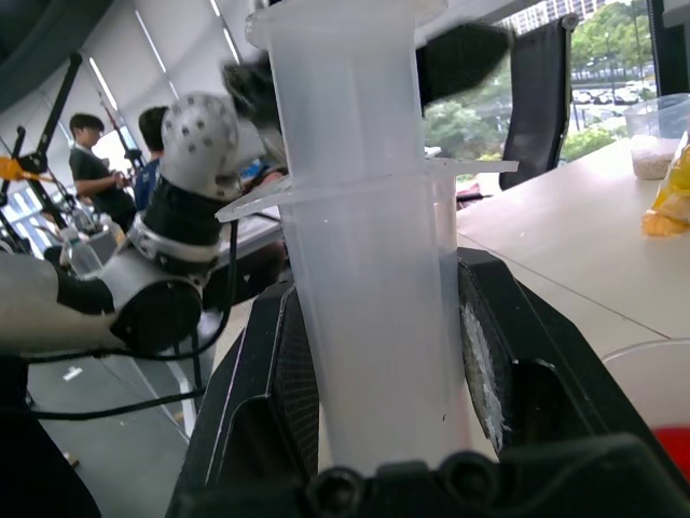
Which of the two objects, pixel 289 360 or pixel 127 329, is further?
pixel 127 329

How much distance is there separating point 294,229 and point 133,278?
0.268m

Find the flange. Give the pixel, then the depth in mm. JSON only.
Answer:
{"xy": [356, 186], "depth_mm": 76}

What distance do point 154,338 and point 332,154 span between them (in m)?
0.293

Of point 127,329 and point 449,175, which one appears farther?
point 127,329

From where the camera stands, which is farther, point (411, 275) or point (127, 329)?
point (127, 329)

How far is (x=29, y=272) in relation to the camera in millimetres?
274

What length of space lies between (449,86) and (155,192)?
0.221 m

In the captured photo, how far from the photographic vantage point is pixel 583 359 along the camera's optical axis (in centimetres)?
6.1

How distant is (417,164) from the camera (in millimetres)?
80

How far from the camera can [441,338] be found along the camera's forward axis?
0.084 m

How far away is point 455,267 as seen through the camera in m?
0.083

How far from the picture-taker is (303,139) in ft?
0.261

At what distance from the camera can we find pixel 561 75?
104.3 cm

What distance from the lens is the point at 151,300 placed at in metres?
0.312

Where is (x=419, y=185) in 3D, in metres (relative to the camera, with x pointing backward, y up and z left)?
(-0.077, 0.013, -0.014)

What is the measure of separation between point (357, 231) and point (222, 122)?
0.749 ft

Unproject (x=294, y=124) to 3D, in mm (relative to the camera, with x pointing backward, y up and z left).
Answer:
(-80, 25, 8)
